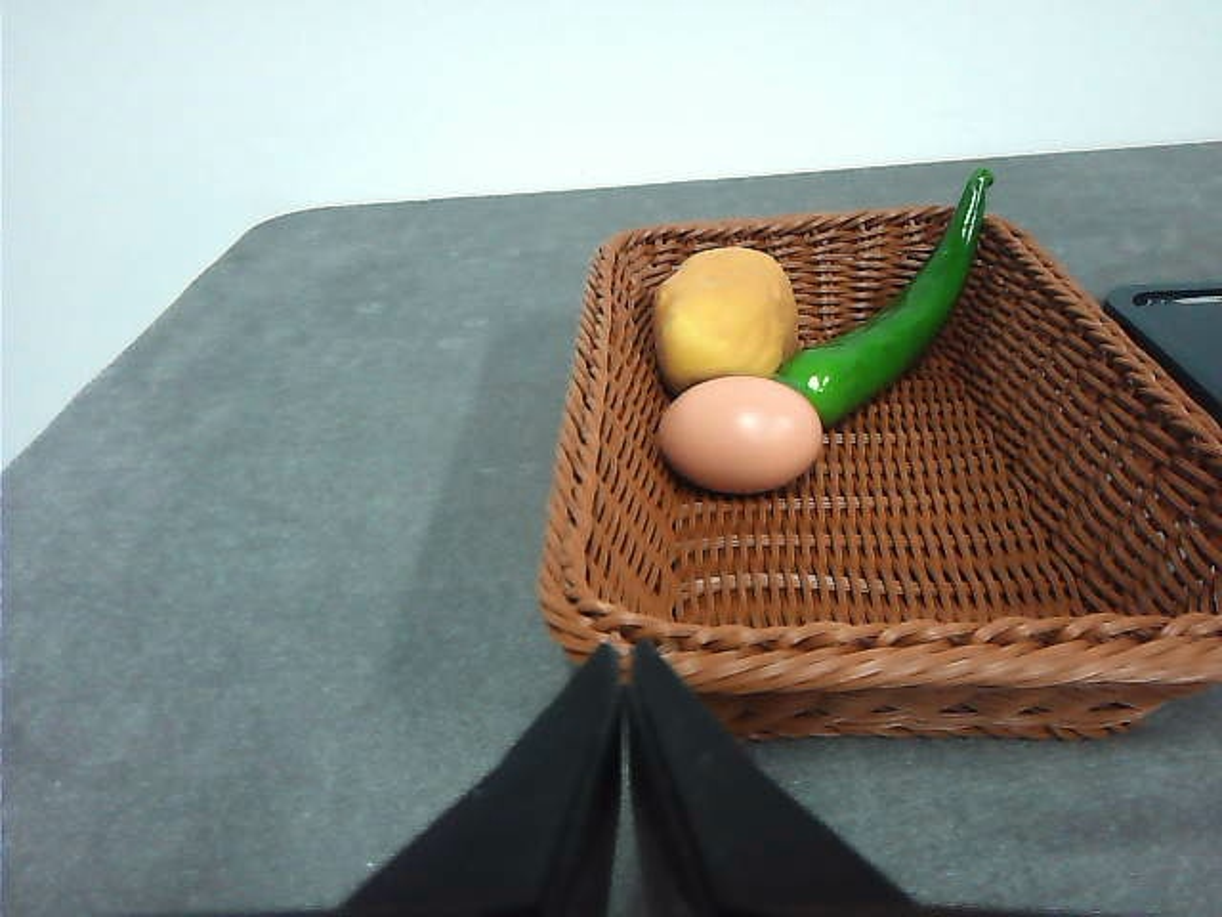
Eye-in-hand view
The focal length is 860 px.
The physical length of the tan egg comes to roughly 6.0 cm.
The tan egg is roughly 4.3 cm across.
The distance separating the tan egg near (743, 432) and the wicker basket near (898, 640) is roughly 12.2 cm.
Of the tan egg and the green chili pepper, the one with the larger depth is the green chili pepper.
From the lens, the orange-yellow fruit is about 34.6 cm away.
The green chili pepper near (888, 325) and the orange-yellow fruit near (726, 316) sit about 7.7 cm from each other.
